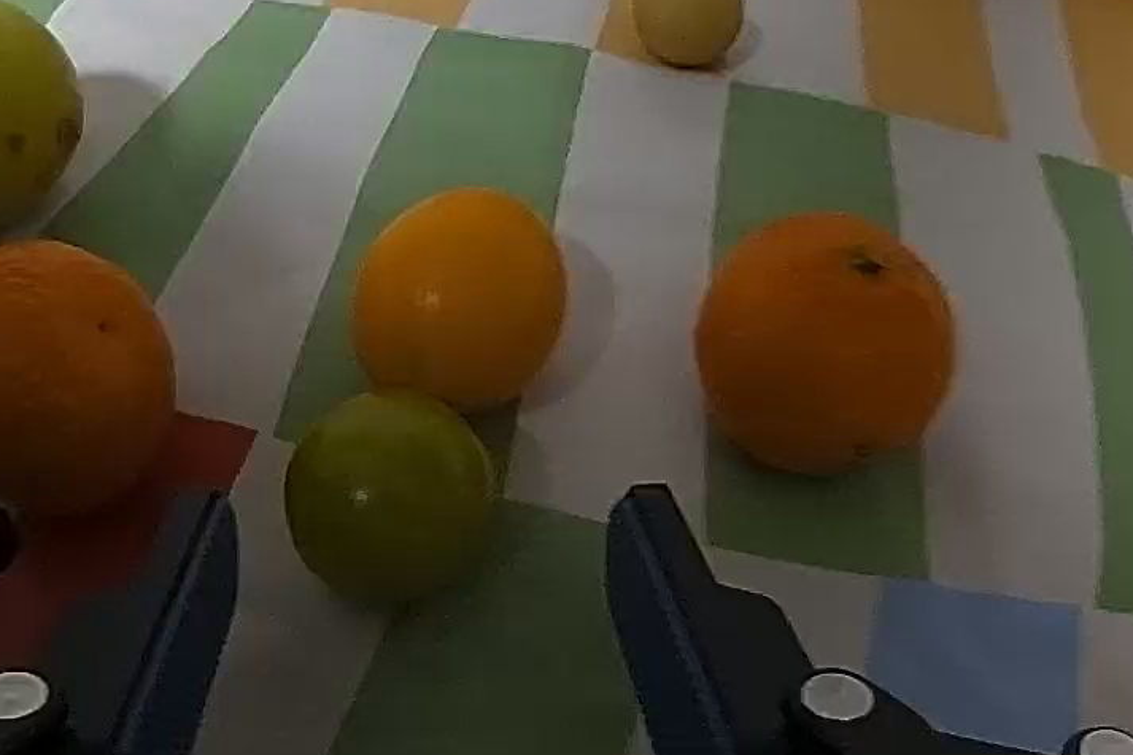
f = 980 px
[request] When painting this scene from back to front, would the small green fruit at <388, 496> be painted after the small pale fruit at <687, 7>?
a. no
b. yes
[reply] b
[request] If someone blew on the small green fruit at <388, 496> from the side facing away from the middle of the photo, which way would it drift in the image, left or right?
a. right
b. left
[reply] a
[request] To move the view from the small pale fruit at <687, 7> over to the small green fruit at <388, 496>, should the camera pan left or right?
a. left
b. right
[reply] a
